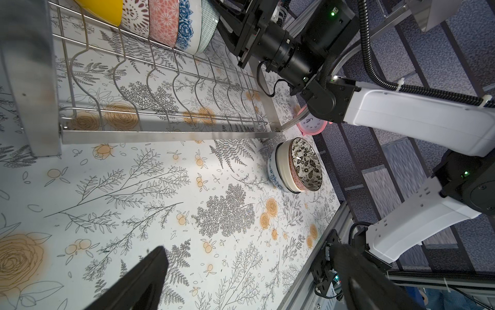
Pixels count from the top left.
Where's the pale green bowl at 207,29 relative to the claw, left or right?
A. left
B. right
A.
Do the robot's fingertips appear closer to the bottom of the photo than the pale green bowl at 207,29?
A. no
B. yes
B.
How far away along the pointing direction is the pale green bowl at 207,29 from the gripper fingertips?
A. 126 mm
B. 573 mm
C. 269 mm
C.
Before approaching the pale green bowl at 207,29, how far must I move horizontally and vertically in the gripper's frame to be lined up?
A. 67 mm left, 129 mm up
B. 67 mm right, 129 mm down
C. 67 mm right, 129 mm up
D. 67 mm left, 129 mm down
A.
